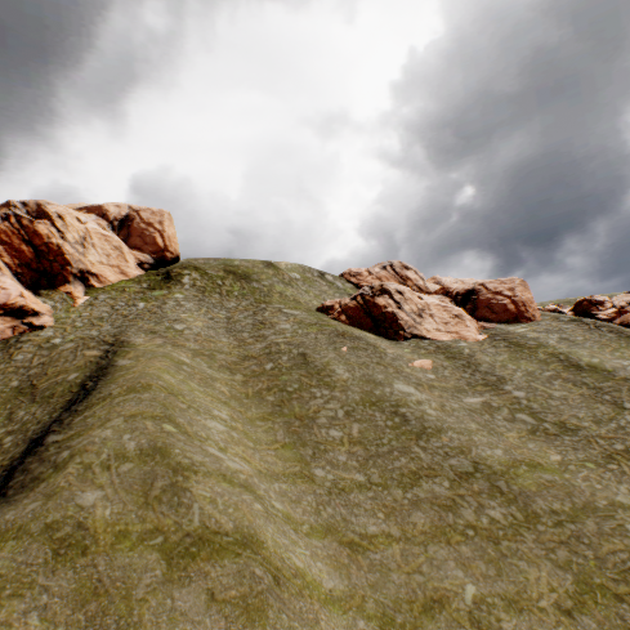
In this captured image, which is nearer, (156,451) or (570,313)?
(156,451)

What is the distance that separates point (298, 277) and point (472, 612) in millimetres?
52686

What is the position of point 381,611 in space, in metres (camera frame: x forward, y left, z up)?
(13.84, -2.27, -10.01)

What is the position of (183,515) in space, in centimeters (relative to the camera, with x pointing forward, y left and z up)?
(1411, 445, -684)

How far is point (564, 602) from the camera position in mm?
14804

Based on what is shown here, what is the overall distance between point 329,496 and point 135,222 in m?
50.7

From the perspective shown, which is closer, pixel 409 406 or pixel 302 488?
pixel 302 488

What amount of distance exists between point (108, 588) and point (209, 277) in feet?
144

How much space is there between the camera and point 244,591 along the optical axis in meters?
12.2

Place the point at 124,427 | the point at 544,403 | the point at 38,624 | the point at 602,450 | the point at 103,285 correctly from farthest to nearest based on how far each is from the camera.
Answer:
the point at 103,285 > the point at 544,403 > the point at 602,450 > the point at 124,427 > the point at 38,624

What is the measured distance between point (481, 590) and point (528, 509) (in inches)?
214

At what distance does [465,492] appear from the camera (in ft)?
65.2

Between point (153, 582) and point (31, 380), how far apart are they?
24.5 meters

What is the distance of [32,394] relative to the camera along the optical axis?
92.4 ft

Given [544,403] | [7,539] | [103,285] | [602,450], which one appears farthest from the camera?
[103,285]

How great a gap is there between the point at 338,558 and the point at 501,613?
5918 mm

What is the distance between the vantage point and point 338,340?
38.5m

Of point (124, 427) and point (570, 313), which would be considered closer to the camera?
point (124, 427)

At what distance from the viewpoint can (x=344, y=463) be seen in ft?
71.6

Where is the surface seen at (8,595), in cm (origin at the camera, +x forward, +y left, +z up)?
(1094, 799, -734)

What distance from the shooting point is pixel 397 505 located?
1911 cm

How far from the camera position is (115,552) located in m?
12.6

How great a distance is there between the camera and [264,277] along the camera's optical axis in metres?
57.5
